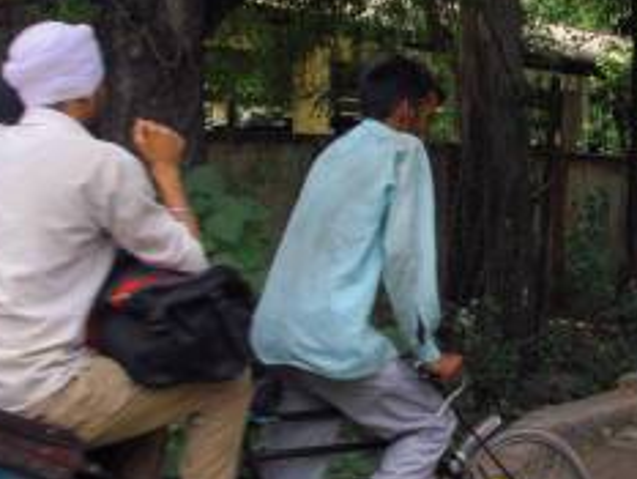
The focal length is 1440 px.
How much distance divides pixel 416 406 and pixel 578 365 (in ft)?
18.7

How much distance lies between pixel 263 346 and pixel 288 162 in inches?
233

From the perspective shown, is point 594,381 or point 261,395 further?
point 594,381

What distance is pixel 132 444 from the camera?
149 inches

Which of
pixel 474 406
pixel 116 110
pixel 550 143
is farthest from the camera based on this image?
pixel 550 143

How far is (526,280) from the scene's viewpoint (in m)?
9.83

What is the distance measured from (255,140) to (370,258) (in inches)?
230

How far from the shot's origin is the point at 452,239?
10.1 m

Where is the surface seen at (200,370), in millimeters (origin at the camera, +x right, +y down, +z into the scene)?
(-277, 314, 3487)

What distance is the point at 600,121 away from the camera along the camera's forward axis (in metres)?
14.9

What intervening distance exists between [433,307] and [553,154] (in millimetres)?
8039

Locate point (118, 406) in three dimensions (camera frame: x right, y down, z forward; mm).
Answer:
(-471, 399, 3504)

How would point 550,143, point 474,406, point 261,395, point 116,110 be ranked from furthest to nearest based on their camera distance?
point 550,143
point 474,406
point 116,110
point 261,395

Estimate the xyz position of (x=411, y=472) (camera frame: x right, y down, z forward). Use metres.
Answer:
(0.27, 0.68, 4.21)

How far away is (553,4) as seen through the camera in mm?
17835

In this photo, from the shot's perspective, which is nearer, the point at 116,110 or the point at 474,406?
the point at 116,110

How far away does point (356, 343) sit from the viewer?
402 cm

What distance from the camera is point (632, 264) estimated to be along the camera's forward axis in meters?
13.2

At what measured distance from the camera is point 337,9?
10550 millimetres

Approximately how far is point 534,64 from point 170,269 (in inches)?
536

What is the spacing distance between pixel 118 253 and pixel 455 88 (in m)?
6.91

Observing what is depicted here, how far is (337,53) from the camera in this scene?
11.3 meters
